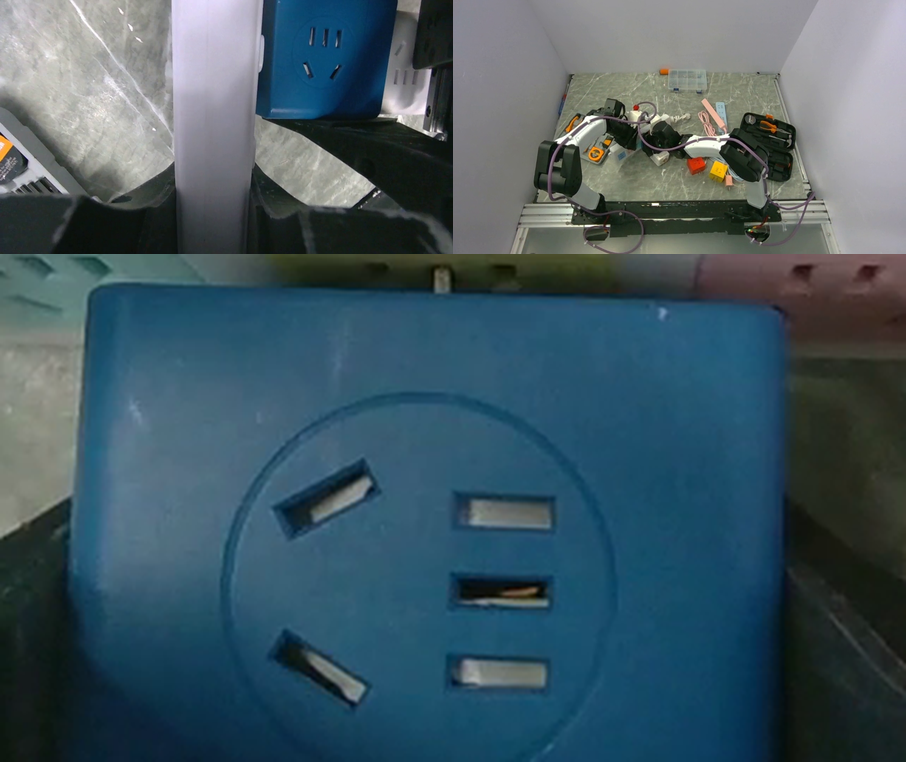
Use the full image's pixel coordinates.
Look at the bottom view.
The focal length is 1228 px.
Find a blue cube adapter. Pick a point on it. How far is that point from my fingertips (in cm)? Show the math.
Where the fingertips would meet: at (442, 481), depth ≈ 14.9 cm
Blue cube adapter: at (416, 588), depth ≈ 9.8 cm
Ahead = object depth - fingertip depth = 9.8 - 14.9 = -5.1 cm
Right of the fingertips ≈ 0.0 cm
Down from the fingertips ≈ 0.2 cm
Straight-line distance = sqrt(ahead^2 + right^2 + down^2) = sqrt((-5.1)^2 + 0.0^2 + 0.2^2) = 5.1 cm
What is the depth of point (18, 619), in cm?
9.5
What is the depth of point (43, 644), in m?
0.099
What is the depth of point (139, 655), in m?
0.099
